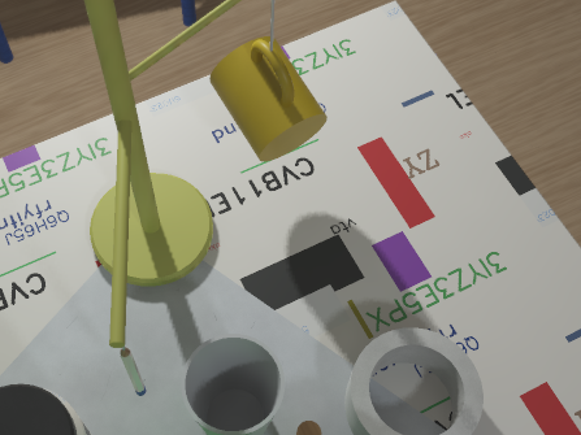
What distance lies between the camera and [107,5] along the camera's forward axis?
512mm

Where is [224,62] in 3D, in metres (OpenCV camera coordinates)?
(-0.056, -0.131, 0.719)

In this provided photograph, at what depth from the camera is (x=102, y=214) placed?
2.600 feet

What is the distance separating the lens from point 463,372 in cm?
70.3

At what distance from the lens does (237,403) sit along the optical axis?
0.73 metres

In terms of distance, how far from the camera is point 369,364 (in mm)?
703

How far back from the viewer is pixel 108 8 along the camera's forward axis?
0.52m

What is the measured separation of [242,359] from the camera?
0.68 meters

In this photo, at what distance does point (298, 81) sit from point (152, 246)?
0.664 feet

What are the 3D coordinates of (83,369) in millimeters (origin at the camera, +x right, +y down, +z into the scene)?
(-180, 132, 739)

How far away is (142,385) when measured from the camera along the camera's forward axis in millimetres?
635

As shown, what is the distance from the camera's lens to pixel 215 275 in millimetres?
784

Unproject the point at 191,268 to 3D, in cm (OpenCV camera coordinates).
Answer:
(-9.0, 4.6, 77.6)
